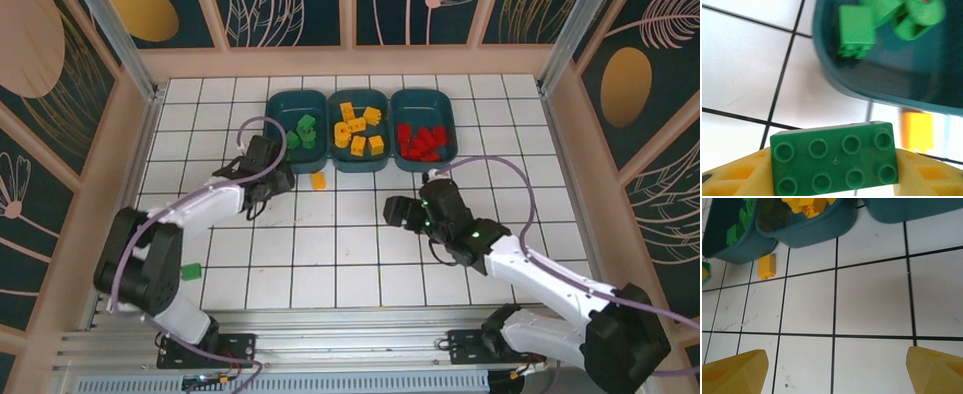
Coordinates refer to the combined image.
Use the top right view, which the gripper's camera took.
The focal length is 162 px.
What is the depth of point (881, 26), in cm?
19.2
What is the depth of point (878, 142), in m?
0.078
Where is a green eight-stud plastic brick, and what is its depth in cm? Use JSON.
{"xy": [833, 163], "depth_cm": 7.5}
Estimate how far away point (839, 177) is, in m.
0.075
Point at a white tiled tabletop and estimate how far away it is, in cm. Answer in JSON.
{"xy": [738, 60], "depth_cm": 16.1}
